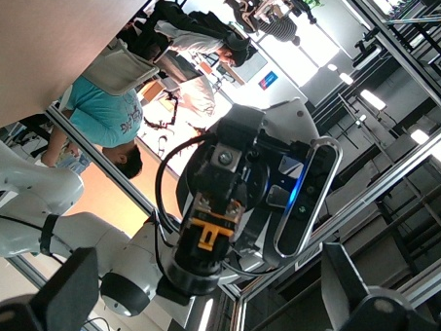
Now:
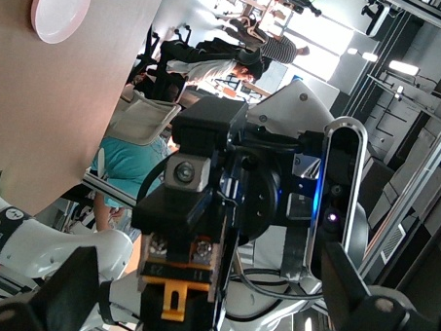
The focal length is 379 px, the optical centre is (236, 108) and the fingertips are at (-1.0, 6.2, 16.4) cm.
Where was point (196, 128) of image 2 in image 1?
[234, 128]
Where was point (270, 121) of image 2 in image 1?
[270, 126]
